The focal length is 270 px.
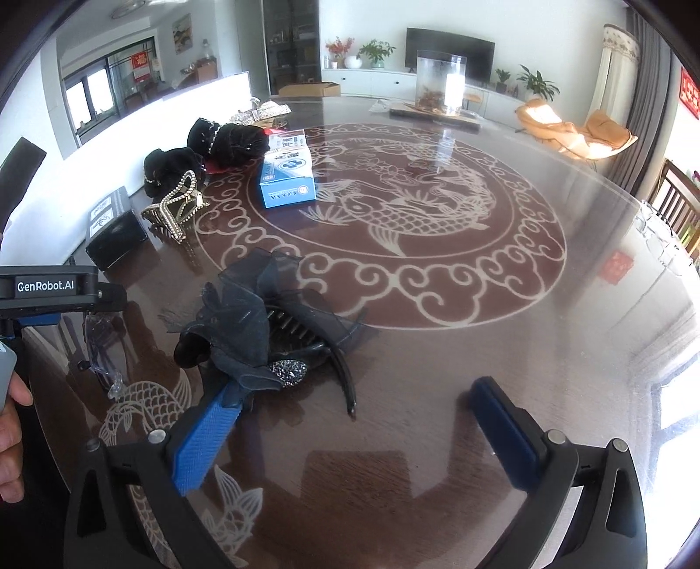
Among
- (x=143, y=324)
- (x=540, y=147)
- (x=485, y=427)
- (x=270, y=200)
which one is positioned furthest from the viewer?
(x=540, y=147)

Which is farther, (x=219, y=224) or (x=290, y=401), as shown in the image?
(x=219, y=224)

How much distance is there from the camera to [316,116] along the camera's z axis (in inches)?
14.55

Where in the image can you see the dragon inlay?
[394,210]

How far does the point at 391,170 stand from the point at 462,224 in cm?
9.5

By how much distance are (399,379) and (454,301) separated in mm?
56

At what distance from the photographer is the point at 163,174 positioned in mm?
197

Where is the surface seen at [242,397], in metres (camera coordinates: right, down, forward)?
(-0.045, 0.039, 0.096)

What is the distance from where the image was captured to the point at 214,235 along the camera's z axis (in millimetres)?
180

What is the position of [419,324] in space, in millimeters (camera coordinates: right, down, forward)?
(33, 12, 134)

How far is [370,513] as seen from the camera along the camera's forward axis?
3.22 inches

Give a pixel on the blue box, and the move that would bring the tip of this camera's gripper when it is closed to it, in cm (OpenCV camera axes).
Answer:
[287,175], offset (-5.1, -12.8, 5.1)

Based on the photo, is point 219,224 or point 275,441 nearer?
point 275,441

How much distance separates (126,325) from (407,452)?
18.4 cm

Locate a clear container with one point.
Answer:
(442, 83)

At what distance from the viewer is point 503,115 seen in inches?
71.52

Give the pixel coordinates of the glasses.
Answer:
(105, 350)

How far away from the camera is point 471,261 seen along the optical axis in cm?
16.2

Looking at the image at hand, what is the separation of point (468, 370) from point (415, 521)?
73mm

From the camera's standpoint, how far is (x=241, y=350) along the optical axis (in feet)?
0.34

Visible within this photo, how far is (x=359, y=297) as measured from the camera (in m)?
0.14
